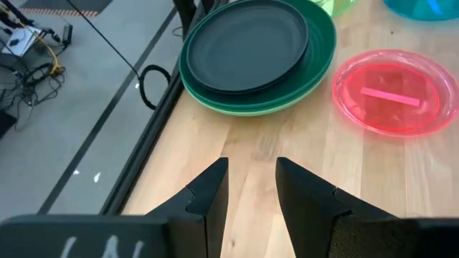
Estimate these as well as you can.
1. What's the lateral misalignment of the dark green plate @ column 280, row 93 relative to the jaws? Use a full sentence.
I need to move sideways to line up with the dark green plate @ column 280, row 93, and the move is 58 millimetres to the right.
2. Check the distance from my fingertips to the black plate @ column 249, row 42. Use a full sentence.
The Euclidean distance from the gripper fingertips to the black plate @ column 249, row 42 is 327 millimetres.
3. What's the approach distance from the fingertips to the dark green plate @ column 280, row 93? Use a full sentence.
The gripper's remaining advance to be level with the dark green plate @ column 280, row 93 is 231 millimetres.
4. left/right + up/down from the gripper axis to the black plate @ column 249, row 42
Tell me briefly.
It's 19 millimetres to the right and 63 millimetres up.
